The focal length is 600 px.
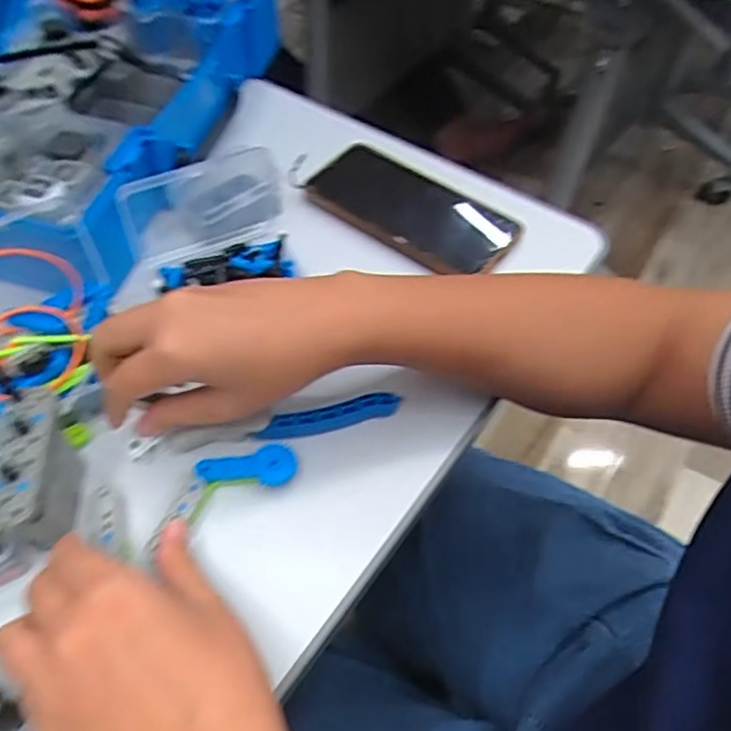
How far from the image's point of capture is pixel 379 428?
365 mm

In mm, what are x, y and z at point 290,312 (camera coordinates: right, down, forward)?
(-37, -25, 292)

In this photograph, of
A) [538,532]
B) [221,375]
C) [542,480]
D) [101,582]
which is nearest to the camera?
[101,582]

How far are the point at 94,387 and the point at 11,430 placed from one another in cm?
5.5

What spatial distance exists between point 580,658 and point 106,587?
1.119 feet

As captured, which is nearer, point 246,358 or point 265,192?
point 246,358

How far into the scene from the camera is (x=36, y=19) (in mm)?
498

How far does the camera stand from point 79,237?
35.2cm

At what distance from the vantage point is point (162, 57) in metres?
0.541

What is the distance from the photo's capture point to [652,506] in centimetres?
98.6

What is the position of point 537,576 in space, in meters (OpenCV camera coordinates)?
(0.134, 0.167, 0.468)

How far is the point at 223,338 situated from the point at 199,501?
97mm

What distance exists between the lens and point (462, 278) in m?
0.344

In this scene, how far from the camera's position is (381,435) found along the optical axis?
0.362 metres

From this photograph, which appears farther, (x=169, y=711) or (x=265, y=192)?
(x=265, y=192)

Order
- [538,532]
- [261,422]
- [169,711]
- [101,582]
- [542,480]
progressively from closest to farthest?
[169,711]
[101,582]
[261,422]
[538,532]
[542,480]

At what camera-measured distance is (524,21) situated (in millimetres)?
1532

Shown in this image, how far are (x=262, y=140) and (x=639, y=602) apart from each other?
1.592ft

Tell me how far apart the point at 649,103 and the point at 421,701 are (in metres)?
1.121

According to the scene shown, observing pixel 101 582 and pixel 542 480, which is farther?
pixel 542 480

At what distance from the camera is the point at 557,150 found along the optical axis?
1501 mm

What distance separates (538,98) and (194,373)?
1345 mm

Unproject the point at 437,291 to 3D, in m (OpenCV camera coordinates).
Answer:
(0.038, -0.039, 0.331)
